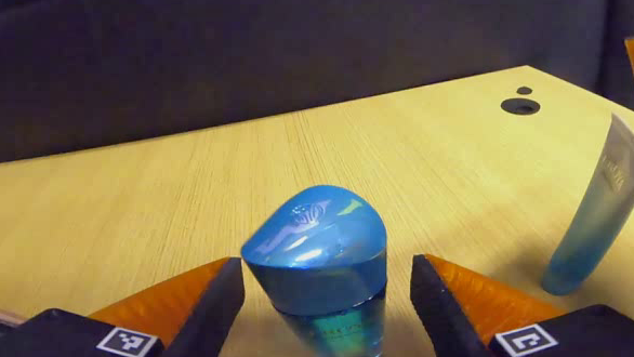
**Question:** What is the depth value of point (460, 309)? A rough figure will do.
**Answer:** About 0.10 m from the camera.

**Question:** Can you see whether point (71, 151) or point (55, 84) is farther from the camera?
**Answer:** It would be point (71, 151).

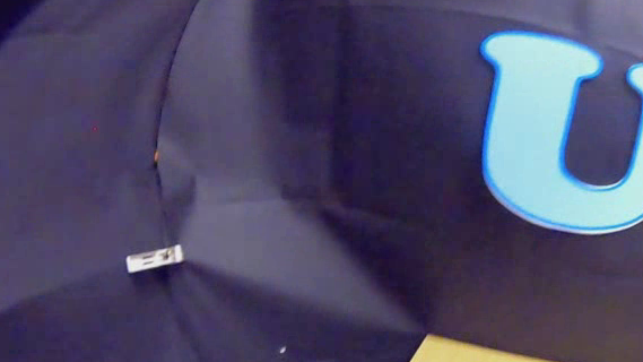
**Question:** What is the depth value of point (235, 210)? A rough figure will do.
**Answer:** About 0.60 m from the camera.

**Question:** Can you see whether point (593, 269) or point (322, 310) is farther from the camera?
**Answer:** It would be point (322, 310).

